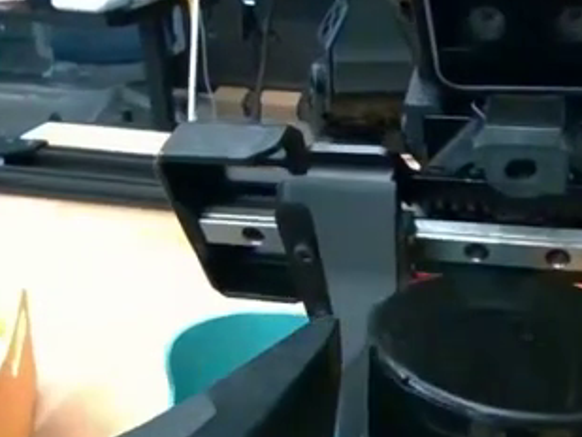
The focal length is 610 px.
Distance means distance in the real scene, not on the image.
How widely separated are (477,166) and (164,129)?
2392 millimetres

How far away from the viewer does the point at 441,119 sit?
0.152 meters

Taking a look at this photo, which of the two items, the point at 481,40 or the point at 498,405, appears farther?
the point at 481,40

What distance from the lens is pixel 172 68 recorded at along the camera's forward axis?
238.5 centimetres

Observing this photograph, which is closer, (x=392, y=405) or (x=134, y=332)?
(x=392, y=405)

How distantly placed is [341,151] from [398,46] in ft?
1.064

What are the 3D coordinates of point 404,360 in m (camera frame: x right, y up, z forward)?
(0.015, -0.019, 0.082)

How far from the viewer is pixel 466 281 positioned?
0.102 m

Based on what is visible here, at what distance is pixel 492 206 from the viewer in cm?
14.6

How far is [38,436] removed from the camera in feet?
1.165

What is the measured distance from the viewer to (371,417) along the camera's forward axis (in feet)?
0.288

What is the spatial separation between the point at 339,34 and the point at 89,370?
0.914 feet

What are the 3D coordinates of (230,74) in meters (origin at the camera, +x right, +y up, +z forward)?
(-0.220, 0.562, 2.502)

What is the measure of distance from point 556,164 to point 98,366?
13.44 inches

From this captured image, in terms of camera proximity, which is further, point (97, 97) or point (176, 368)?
point (97, 97)

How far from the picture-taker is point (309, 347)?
9.1 cm

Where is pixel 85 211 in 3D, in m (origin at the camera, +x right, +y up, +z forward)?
(-0.178, 0.005, 0.592)

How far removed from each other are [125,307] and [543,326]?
1.329 feet

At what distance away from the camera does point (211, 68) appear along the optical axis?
2517mm

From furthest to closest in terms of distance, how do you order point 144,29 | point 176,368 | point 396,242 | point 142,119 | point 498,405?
1. point 142,119
2. point 144,29
3. point 176,368
4. point 396,242
5. point 498,405

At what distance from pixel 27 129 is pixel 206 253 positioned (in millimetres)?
3304

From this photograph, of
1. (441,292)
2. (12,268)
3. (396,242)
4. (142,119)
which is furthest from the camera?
(142,119)

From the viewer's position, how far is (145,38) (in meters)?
2.289
